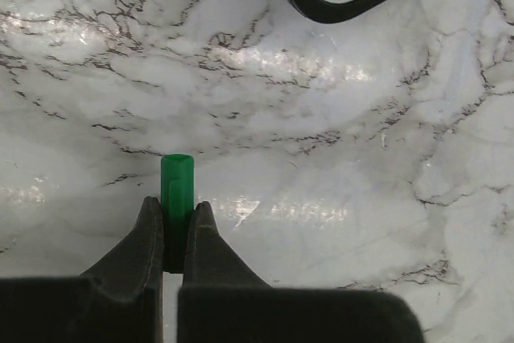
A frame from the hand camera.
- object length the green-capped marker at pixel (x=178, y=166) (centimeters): 3.8
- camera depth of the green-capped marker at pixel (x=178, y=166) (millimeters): 125
